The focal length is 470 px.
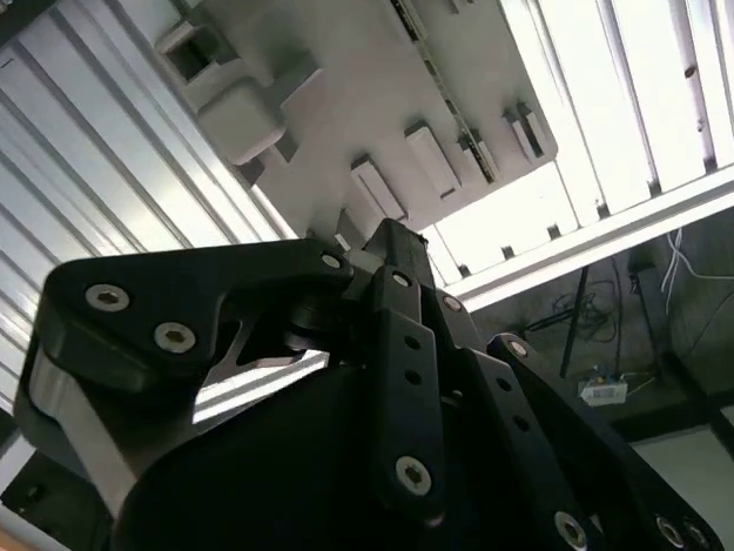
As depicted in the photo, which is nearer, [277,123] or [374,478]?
[374,478]

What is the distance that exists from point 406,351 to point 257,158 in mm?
289

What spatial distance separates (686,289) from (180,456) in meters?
1.61

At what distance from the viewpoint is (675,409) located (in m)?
1.59

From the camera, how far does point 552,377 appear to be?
11.5cm

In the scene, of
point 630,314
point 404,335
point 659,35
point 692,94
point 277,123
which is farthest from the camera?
point 630,314

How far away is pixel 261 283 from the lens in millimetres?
98

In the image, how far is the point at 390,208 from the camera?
14.06 inches

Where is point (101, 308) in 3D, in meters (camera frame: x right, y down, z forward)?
(-0.042, 0.005, 0.073)

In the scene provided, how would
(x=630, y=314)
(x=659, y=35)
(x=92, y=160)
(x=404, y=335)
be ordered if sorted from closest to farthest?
(x=404, y=335), (x=659, y=35), (x=92, y=160), (x=630, y=314)

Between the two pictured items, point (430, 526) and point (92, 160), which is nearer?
point (430, 526)

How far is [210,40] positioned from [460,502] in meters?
0.32

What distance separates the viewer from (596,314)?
1.41 metres

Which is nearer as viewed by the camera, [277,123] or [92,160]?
[277,123]

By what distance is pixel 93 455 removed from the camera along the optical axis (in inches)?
2.77

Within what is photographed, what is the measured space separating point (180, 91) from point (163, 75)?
0.01 metres

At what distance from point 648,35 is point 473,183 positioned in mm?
145

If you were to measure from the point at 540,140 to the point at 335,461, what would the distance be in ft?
0.96

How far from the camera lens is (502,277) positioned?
1.332 feet

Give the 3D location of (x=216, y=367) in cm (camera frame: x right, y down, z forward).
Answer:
(-3.0, 1.8, 9.4)

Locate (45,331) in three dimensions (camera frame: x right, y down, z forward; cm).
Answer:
(-5.1, 0.9, 7.3)

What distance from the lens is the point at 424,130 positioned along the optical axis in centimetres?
32.1

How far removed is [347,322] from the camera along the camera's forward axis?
115 mm
